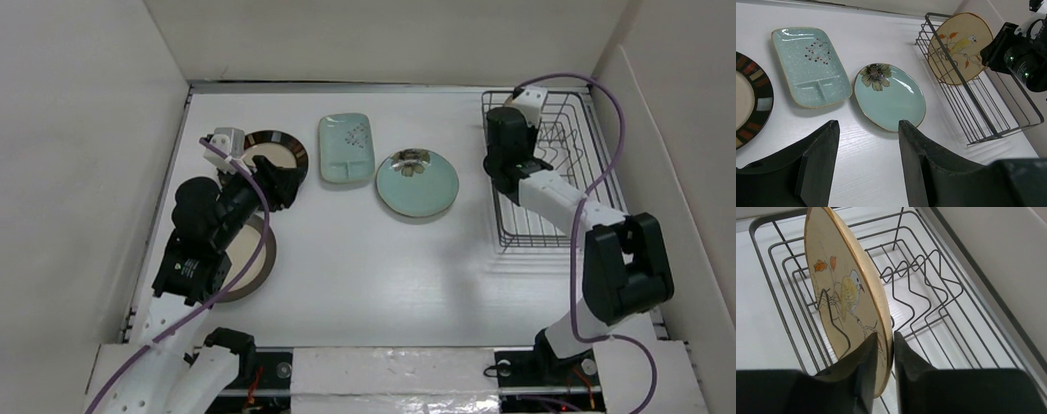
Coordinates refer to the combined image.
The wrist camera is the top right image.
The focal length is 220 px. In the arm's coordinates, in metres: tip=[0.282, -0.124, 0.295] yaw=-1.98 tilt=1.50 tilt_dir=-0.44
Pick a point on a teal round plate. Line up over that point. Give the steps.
Teal round plate: pixel (889, 96)
Going straight down, the gripper lands at: (806, 196)
Offset right in the picture: about 0.162 m
Offset up in the picture: about 0.248 m
Picture right, in the arm's axes = (cos(yaw), sin(yaw)) = (cos(-1.98), sin(-1.98)) = (-0.398, -0.917)
Picture up, in the arm's axes = (-sin(yaw), cos(yaw)) = (0.917, -0.398)
Move = offset right * picture right + offset up * picture up = 0.162 * (-0.398, -0.917) + 0.248 * (0.917, -0.398) = (0.163, -0.247) m
Goal = tip + move = (0.282, -0.124) + (0.163, -0.247) = (0.445, -0.371) m
Length of the move = sqrt(0.163^2 + (-0.247)^2) = 0.296 m
Lined up to begin with (within 0.02 m)? 0.296 >= 0.02, so no
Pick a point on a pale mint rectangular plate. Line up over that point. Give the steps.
Pale mint rectangular plate: pixel (810, 66)
Going straight down, the gripper lands at: (806, 196)
Offset right in the picture: about -0.040 m
Offset up in the picture: about 0.270 m
Picture right, in the arm's axes = (cos(yaw), sin(yaw)) = (cos(-1.98), sin(-1.98)) = (-0.398, -0.917)
Picture up, in the arm's axes = (-sin(yaw), cos(yaw)) = (0.917, -0.398)
Move = offset right * picture right + offset up * picture up = -0.040 * (-0.398, -0.917) + 0.270 * (0.917, -0.398) = (0.264, -0.071) m
Goal = tip + move = (0.282, -0.124) + (0.264, -0.071) = (0.546, -0.195) m
Length of the move = sqrt(0.264^2 + (-0.071)^2) = 0.273 m
Lined up to begin with (within 0.02 m)? 0.273 >= 0.02, so no
